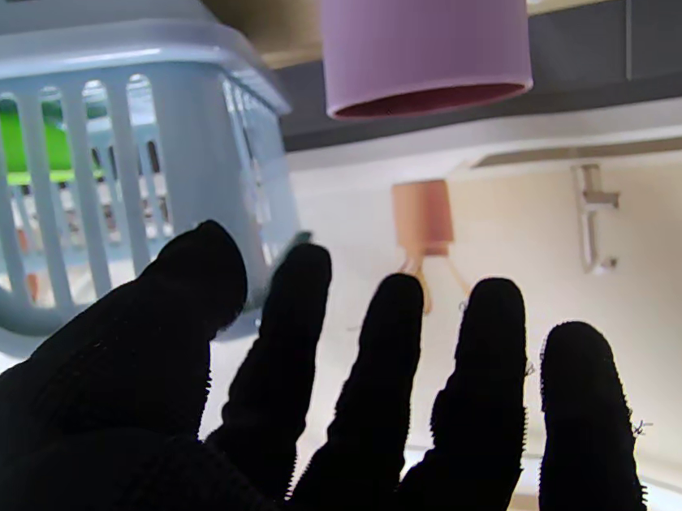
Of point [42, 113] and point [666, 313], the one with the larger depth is point [666, 313].
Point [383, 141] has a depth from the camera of 0.531 meters.
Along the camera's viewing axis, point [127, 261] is 0.202 meters out.
